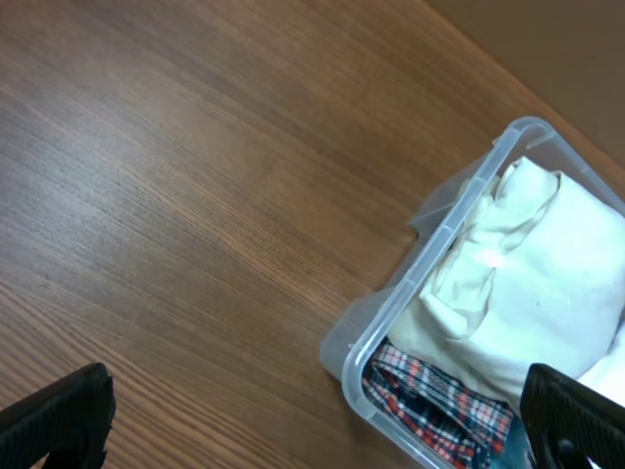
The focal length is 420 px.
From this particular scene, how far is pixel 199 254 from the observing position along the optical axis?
1.260 feet

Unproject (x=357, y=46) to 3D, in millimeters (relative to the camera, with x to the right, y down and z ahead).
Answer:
(50, -209, 467)

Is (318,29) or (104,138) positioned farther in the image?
(318,29)

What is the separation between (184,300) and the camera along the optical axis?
0.374 m

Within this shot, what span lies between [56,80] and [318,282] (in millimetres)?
297

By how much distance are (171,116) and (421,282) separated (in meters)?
0.274

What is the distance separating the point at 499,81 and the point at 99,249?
1.585 feet

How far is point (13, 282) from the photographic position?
13.45 inches

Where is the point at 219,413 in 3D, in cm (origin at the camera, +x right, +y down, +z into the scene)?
(-8.0, 15.5, 36.6)

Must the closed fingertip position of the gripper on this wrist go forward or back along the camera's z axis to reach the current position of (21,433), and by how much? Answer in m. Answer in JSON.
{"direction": "back", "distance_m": 0.028}

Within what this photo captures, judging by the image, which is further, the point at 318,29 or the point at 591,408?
the point at 318,29

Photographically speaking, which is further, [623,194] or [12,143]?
[623,194]

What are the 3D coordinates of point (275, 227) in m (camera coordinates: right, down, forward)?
(-0.035, -0.007, 0.408)

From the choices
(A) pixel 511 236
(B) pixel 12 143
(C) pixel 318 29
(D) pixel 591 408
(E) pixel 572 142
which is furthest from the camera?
(E) pixel 572 142

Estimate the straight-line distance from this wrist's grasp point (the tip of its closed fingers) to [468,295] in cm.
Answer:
25.1

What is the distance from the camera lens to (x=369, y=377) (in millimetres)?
374

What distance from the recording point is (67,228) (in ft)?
1.176

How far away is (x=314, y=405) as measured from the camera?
1.276ft

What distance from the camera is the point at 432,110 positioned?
48.0 centimetres

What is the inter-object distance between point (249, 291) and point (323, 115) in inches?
7.72

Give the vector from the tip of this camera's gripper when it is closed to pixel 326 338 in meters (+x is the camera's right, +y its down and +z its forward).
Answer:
(0.012, 0.065, 0.308)

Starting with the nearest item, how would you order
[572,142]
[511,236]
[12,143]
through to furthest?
[511,236] → [12,143] → [572,142]

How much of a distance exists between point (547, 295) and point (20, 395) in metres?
0.413

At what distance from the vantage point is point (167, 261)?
1.233ft

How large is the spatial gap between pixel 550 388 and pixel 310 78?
41.3cm

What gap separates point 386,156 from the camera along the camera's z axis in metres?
0.453

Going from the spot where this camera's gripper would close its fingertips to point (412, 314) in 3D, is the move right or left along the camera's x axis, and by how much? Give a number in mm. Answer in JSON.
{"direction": "right", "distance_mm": 79}
